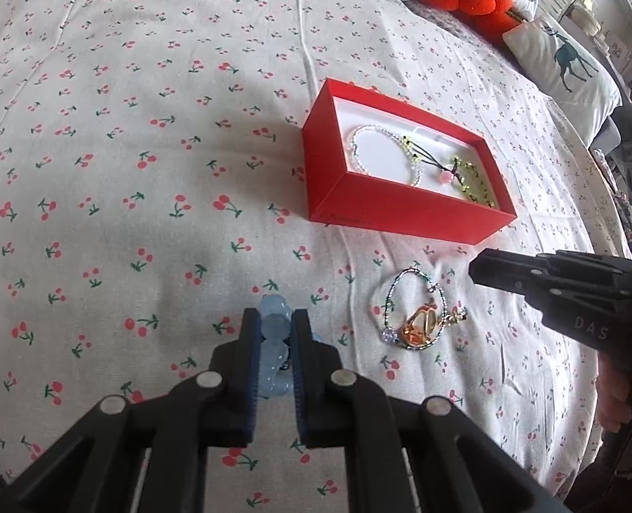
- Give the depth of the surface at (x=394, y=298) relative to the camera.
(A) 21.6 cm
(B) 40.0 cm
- A
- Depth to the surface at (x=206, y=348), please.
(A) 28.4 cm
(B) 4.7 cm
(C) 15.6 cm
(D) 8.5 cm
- C
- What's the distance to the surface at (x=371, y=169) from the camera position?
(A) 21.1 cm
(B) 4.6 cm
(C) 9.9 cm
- A
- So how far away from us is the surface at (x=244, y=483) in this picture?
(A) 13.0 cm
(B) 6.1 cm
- A
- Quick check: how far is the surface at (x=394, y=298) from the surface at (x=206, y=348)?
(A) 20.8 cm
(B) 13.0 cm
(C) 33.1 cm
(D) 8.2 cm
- B
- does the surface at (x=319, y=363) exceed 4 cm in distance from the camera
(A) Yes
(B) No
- A
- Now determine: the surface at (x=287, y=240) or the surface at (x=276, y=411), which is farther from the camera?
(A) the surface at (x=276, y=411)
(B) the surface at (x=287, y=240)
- B
